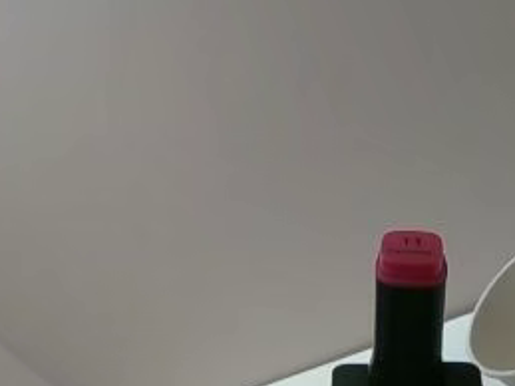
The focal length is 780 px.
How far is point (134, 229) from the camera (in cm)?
70.6
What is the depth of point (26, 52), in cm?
59.9
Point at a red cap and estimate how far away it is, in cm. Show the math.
Pixel: (410, 265)
Edges: (376, 259), (444, 259)
Span in the image = 444 - 376 = 68 px
Real span ~ 1.3 cm
Distance from the camera = focal length * real span / span in the image = 780 * 1.3 / 68 = 14.9 cm
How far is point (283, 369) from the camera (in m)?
0.778
